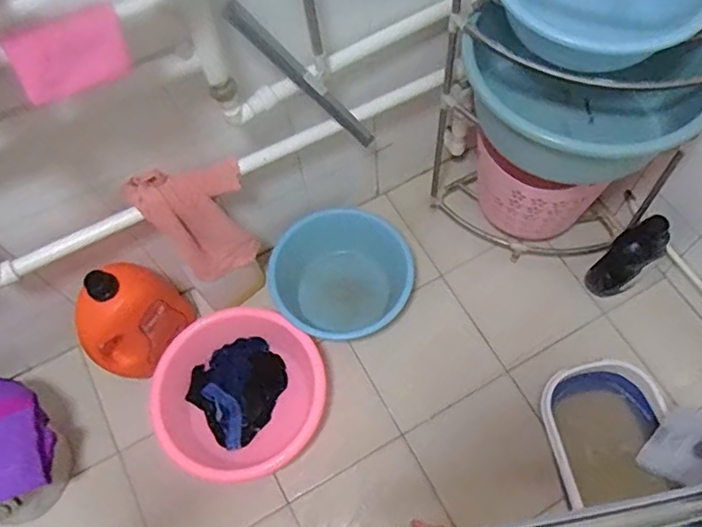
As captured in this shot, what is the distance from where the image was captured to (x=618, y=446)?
4.093 feet

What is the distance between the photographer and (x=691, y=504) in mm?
732

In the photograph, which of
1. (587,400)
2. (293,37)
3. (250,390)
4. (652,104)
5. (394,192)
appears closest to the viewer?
(293,37)

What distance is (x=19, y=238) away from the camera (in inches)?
46.01

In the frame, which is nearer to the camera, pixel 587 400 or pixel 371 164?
pixel 587 400

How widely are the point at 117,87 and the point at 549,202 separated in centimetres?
90.0

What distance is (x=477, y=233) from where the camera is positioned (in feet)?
5.18

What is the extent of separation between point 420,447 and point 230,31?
98.9cm

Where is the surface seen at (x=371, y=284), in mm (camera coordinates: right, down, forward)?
(56, 55, 1540)

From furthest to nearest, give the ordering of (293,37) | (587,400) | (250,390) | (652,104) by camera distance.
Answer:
(250,390) → (587,400) → (652,104) → (293,37)

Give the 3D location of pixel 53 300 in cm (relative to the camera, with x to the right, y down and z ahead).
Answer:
(-69.7, 8.8, 140.4)

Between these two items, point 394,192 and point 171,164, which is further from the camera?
point 394,192

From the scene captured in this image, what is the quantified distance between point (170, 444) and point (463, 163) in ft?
3.52

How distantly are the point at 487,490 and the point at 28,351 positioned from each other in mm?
1168

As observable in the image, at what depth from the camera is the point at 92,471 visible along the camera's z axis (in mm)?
1431

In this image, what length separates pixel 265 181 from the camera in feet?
4.52

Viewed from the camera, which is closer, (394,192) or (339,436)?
(339,436)

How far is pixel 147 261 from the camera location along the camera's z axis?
54.94 inches

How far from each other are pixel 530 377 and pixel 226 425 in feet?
2.46

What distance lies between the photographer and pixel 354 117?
3.996 feet

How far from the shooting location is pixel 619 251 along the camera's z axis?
4.511 feet

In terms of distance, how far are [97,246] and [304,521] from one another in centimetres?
77.4

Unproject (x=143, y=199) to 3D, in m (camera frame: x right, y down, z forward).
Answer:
(-0.406, -0.125, 1.165)
